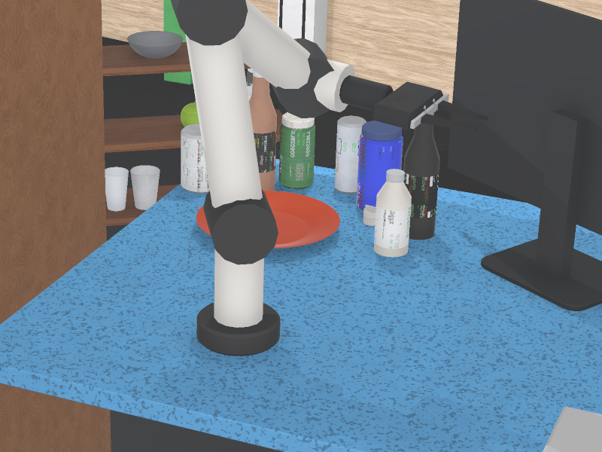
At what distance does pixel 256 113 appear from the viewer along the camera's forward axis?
8.836 ft

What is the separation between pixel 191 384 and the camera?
2111 millimetres

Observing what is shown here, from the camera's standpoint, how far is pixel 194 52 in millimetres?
2033

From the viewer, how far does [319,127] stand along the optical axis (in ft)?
18.072

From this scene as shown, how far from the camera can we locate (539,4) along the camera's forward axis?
93.08 inches

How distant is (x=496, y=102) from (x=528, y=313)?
0.368 m

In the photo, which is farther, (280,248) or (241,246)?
(280,248)

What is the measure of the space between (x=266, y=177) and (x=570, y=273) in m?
0.601

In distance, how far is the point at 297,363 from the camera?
2175mm

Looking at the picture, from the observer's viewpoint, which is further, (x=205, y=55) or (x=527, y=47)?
(x=527, y=47)

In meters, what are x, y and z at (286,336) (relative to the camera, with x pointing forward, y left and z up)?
(2.250, 0.022, -0.163)

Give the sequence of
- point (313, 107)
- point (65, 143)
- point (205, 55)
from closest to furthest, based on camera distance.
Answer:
point (205, 55), point (313, 107), point (65, 143)

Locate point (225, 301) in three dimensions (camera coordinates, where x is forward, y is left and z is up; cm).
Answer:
(218.4, 10.9, -10.9)

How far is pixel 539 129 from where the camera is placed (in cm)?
242.4

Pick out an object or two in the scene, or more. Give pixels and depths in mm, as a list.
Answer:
- cylinder (369, 215): 2625 mm
- jar (296, 151): 2735 mm

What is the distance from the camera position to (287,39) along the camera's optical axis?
2159mm

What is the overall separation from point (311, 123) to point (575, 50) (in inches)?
22.61

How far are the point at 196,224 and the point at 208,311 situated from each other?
397 millimetres
